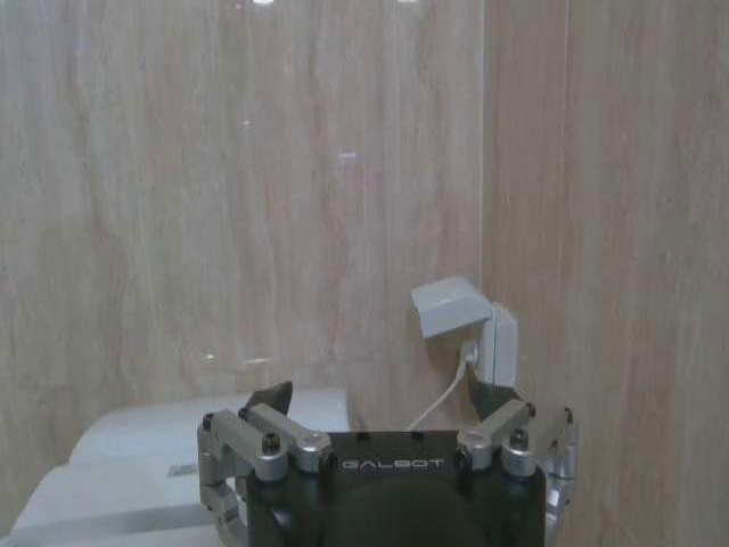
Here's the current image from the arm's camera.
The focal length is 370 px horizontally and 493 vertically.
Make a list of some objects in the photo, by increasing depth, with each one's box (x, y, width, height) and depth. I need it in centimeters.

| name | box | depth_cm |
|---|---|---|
| white toilet | [0, 389, 350, 158] | 45.8 |
| white electrical socket cover | [411, 277, 82, 61] | 57.2 |

